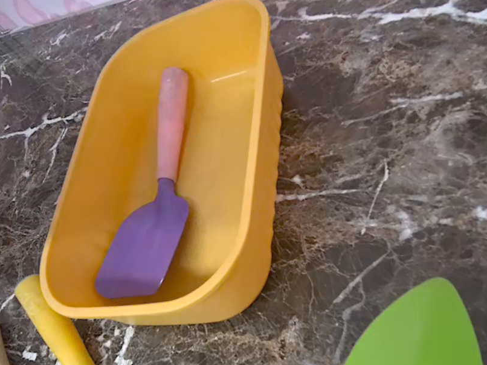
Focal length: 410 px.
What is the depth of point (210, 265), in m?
0.303
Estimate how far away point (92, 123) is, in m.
0.335
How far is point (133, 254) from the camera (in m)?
0.315
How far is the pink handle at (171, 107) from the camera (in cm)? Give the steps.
True size ≈ 9.5 cm
Endpoints: (166, 178), (175, 67)
Size in pixels = √((175 - 166)² + (178 - 67)²) = 111 px
Distance from the camera = focal length · true size / size in pixels = 410 · 9.5 / 111 = 35.1 cm
